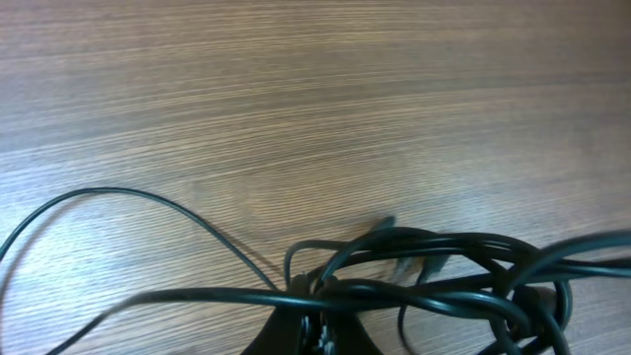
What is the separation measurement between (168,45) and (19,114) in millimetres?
110

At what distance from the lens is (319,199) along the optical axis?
0.814 feet

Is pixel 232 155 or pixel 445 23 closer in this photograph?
pixel 232 155

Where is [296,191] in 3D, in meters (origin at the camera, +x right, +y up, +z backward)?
(-0.015, -0.010, -0.245)

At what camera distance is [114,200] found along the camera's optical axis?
21.7 cm

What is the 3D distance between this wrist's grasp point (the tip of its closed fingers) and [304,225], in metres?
0.146

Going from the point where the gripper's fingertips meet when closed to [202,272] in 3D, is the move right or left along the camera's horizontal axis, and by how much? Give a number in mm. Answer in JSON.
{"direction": "left", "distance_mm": 77}

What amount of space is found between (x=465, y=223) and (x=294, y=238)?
148mm

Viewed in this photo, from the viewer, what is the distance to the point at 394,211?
25.9 cm

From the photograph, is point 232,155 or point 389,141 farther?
point 389,141

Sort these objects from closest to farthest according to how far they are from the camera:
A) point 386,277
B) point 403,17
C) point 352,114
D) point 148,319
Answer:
1. point 148,319
2. point 386,277
3. point 352,114
4. point 403,17

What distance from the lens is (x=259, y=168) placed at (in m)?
0.243

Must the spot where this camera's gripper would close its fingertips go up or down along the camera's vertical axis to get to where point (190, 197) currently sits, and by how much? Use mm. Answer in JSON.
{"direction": "up", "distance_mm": 20}

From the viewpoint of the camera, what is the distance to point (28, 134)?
0.214m

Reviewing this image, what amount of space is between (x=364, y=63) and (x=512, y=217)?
0.190 meters

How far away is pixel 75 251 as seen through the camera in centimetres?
20.5

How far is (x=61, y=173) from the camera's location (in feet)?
0.699

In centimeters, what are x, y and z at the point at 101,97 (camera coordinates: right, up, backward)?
(-15.6, 5.9, -22.9)

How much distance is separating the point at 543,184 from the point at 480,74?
121 mm

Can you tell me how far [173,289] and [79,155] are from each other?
0.370ft

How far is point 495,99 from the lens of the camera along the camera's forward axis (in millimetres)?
308

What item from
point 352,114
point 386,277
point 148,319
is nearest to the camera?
point 148,319

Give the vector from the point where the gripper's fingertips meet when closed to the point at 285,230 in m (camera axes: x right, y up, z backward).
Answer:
(-0.022, -0.005, -0.142)

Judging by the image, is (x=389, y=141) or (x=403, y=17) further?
(x=403, y=17)

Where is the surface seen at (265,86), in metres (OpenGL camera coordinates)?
(-0.041, 0.075, -0.259)

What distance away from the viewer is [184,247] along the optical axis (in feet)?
0.721

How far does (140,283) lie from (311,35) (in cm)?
23.5
